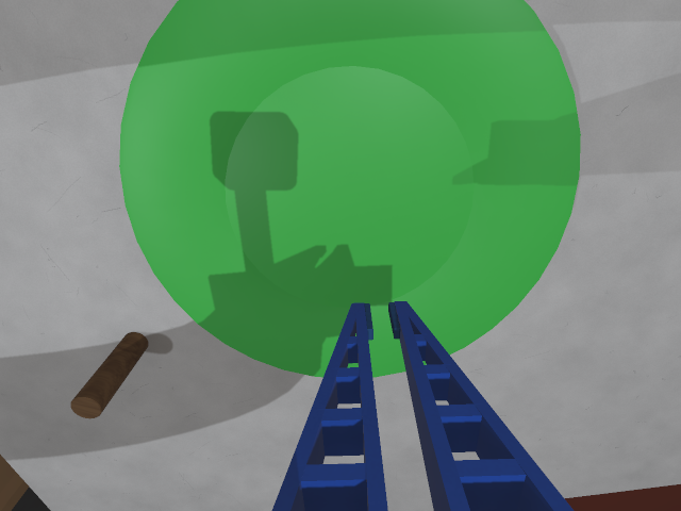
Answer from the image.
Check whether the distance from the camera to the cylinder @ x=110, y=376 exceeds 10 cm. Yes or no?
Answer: yes
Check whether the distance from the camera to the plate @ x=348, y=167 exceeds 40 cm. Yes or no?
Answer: no
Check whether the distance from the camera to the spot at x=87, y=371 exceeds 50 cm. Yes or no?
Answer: no
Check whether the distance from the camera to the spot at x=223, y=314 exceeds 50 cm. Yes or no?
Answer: no
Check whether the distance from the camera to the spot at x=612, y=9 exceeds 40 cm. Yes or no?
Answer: no
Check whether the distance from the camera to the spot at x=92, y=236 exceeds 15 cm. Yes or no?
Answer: yes
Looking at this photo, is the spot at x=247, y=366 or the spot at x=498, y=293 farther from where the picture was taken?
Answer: the spot at x=247, y=366
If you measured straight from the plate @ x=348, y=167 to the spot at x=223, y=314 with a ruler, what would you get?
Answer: about 12.6 cm
